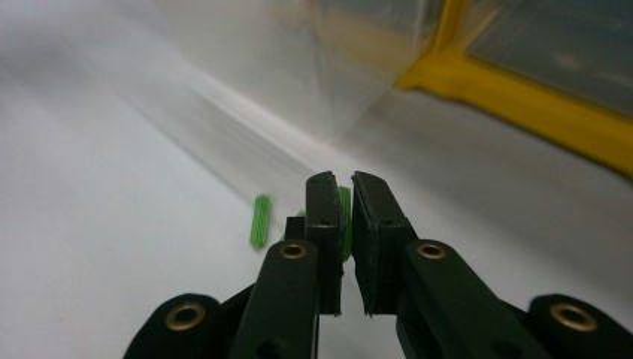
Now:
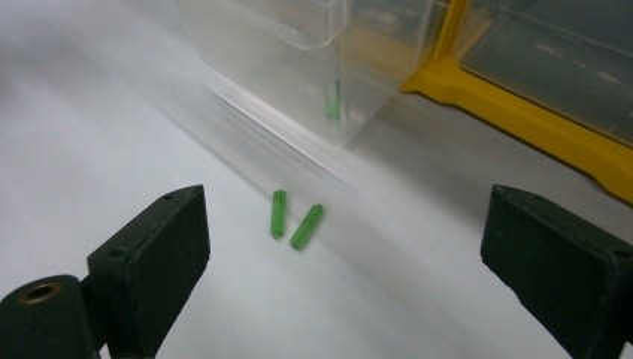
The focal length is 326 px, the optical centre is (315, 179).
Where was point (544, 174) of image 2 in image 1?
[568, 174]
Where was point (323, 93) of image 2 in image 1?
[302, 79]
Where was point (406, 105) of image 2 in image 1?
[407, 103]
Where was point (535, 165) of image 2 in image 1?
[556, 164]
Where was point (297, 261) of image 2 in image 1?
hidden
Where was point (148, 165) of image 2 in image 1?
[124, 170]
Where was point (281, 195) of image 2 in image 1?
[264, 200]
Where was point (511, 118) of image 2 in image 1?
[526, 111]
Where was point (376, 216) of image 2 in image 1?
hidden
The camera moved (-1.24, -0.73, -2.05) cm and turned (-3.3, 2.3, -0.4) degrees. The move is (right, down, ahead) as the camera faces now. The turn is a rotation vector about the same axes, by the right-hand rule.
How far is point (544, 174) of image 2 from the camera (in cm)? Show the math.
Match in image 1: (568, 174)
Lens distortion: small
Corrected for the turn = (568, 174) rotated by (3.3, -2.3, 0.4) degrees = (548, 157)
Shift in y = 157 − 174 = -17 px
Pixels from centre = 157 − 179 = -22 px
Depth = (focal length × move down − pixels from centre × move ahead) / shift = (326 × (-0.73) − (-22) × (-2.05)) / (-17) = (-237.98 − 45.1) / (-17) = -283.08 / (-17) = 16.7 cm
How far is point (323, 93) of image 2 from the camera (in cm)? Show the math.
Match in image 1: (302, 79)
Lens distortion: small
Corrected for the turn = (302, 79) rotated by (3.3, -2.3, 0.4) degrees = (289, 58)
Shift in y = 58 − 93 = -35 px
Pixels from centre = 58 − 179 = -121 px
Depth = (focal length × move down − pixels from centre × move ahead) / shift = (326 × (-0.73) − (-121) × (-2.05)) / (-35) = (-237.98 − 248.05) / (-35) = -486.03 / (-35) = 13.9 cm
